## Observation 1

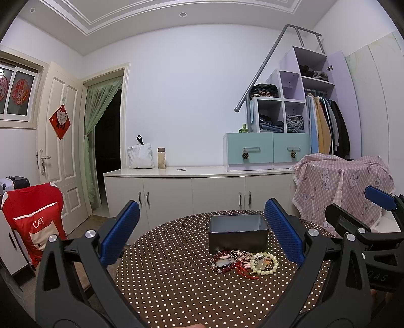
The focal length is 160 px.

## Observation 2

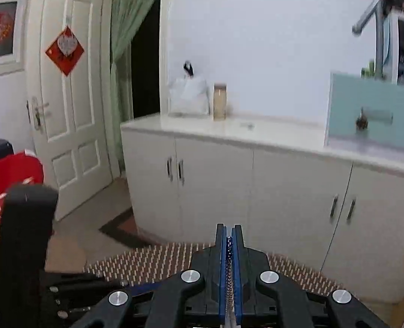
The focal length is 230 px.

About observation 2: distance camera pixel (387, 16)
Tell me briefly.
53.2 cm or so.
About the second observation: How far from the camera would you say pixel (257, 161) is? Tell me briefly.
Estimated at 86.5 cm.
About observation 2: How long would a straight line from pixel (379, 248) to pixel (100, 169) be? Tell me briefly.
I get 221.6 cm.
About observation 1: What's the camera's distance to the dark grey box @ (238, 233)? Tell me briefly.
30.9 cm, roughly.
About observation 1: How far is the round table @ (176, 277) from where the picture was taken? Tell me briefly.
Maybe 23.9 cm.
